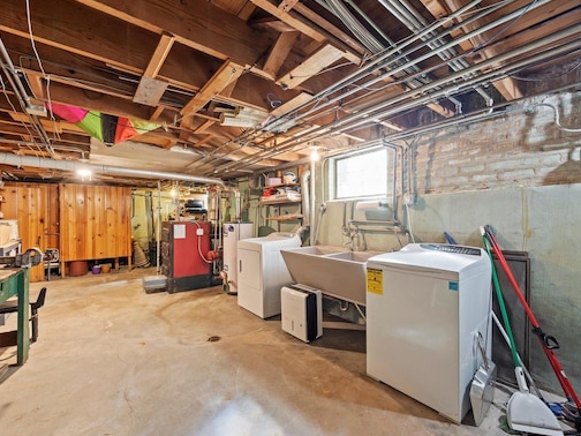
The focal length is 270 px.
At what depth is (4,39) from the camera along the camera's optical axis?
1.66m

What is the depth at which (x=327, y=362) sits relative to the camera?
2.58 meters

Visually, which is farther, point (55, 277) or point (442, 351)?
point (55, 277)

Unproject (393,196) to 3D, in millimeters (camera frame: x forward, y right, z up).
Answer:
(3112, 1193, 242)

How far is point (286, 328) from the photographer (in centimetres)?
321

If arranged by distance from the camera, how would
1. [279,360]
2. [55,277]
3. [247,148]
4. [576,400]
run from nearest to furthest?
1. [576,400]
2. [279,360]
3. [247,148]
4. [55,277]

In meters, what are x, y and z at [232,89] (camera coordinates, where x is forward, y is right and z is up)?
(2.11, -0.44, 0.99)

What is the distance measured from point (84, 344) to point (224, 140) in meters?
2.82

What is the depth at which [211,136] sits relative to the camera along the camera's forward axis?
130 inches

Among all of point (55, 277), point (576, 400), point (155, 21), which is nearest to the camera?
point (155, 21)

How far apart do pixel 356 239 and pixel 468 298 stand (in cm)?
173

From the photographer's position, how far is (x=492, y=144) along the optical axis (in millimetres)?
2408

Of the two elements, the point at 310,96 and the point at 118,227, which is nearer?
the point at 310,96

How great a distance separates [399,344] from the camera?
81.8 inches

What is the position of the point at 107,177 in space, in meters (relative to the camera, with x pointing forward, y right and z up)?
(6.40, -4.23, 0.94)

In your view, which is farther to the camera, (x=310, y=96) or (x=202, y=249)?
(x=202, y=249)

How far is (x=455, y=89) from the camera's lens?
182 cm

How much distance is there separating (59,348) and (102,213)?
4.58 metres

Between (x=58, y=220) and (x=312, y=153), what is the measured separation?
625 cm

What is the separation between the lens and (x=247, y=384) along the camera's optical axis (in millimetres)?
2242

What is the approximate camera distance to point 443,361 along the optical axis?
6.05ft

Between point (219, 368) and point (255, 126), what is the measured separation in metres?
2.30

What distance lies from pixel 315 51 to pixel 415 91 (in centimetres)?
76
